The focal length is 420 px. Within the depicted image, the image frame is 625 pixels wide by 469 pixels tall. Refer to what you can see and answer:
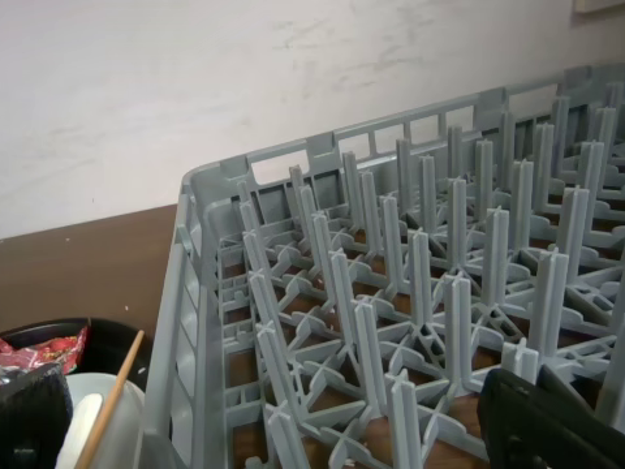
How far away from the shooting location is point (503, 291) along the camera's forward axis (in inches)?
12.30

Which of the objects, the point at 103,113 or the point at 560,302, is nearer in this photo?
the point at 560,302

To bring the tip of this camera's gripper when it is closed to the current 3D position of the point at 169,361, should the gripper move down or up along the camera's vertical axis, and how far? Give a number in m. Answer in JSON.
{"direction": "down", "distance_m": 0.029}

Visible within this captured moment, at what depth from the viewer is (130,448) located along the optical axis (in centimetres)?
26.9

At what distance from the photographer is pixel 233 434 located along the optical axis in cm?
26.9

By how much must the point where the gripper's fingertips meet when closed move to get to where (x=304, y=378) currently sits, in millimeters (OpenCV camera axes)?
(4, 64, 196)

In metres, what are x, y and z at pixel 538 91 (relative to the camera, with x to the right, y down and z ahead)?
(0.241, -0.153, 0.477)

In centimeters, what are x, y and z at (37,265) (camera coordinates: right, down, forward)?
(-37.9, 4.2, 54.3)

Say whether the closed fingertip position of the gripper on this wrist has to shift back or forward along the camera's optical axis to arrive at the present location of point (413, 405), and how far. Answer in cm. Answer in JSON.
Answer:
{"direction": "forward", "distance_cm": 8.9}

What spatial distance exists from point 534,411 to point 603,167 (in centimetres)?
42.3

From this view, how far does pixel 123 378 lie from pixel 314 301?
0.16 meters

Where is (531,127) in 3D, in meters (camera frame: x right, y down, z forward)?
(0.236, -0.116, 0.481)

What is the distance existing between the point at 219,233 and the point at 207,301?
0.14 m

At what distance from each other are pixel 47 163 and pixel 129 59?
20.9cm

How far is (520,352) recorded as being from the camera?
0.620 ft

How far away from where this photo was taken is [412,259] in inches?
11.26

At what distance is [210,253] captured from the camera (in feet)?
1.32

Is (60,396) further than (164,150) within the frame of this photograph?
No

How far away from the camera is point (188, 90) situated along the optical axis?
55.3 centimetres

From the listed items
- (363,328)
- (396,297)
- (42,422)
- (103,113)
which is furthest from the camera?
(103,113)

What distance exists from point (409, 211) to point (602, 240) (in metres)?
0.16

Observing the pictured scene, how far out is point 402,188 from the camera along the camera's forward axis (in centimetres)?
45.7

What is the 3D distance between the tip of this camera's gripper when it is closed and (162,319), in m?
0.16

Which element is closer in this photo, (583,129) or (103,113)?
(583,129)

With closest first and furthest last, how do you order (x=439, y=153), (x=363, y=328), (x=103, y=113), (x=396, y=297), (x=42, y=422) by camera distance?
(x=42, y=422) → (x=363, y=328) → (x=396, y=297) → (x=439, y=153) → (x=103, y=113)

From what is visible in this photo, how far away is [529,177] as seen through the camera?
33.5 cm

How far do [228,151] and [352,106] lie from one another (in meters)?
0.18
